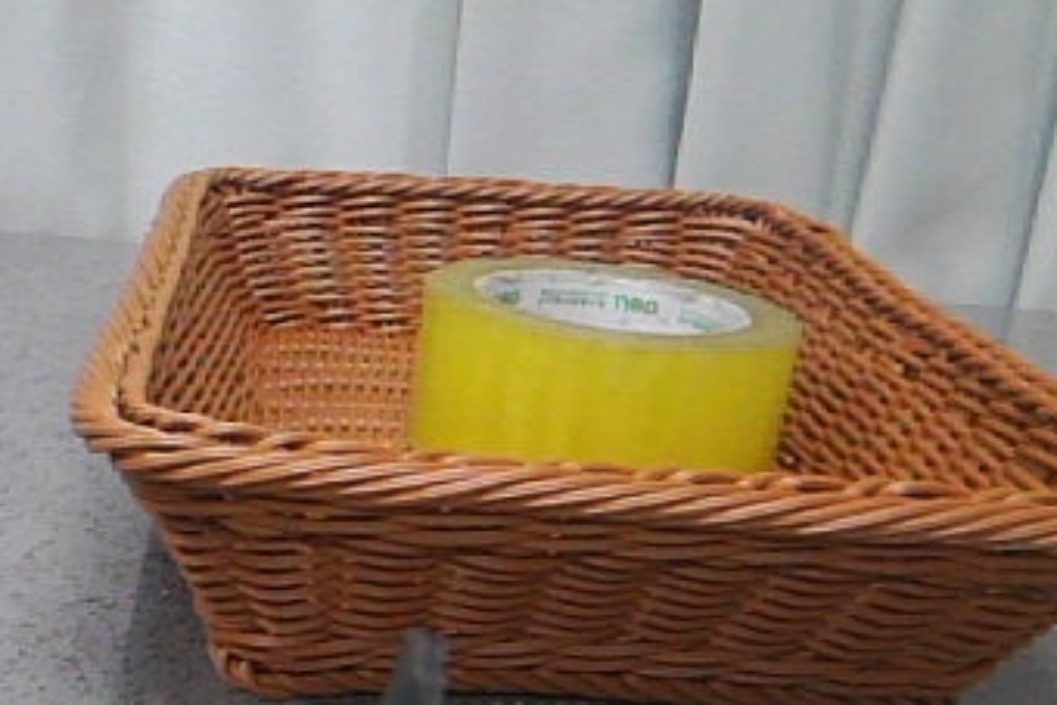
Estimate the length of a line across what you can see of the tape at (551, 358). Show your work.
Physical size ~ 10.5 cm
Edge pixels: (417, 346), (788, 383)
Apparent size = sqrt((788 - 417)**2 + (383 - 346)**2) = 373 px
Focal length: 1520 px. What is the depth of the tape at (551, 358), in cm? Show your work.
Depth = focal length * physical size / apparent size = 1520 * 10.5 / 373 = 42.8 cm
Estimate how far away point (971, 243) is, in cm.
79.9
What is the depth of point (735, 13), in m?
0.73
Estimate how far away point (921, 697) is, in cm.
35.1
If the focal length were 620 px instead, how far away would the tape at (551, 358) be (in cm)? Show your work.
Depth = focal length * physical size / apparent size = 620 * 10.5 / 373 = 17.5 cm
